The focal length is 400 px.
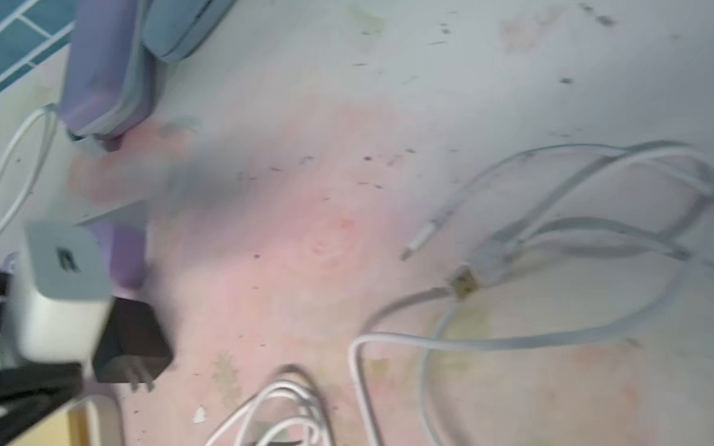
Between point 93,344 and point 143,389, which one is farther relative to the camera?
point 143,389

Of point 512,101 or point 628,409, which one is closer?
point 628,409

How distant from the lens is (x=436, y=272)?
223 millimetres

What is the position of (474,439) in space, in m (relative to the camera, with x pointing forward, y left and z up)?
(0.191, -0.055, -0.096)

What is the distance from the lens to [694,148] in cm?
19.9

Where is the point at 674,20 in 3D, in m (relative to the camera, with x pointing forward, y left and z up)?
(0.220, -0.146, 0.087)

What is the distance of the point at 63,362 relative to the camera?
126 mm

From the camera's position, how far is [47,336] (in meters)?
0.118

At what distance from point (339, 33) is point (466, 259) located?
18.1cm

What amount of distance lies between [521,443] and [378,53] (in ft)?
0.751

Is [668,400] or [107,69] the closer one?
[668,400]

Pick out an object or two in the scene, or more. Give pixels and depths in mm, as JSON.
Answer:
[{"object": "black plug adapter", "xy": [131, 350], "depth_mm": 241}]

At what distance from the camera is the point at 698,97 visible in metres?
0.205

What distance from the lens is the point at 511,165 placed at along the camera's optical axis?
22.6cm

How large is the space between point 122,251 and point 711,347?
34.6cm

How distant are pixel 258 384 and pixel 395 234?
12.1cm

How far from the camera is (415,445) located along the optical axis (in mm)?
199

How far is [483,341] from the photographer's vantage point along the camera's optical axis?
0.202 meters
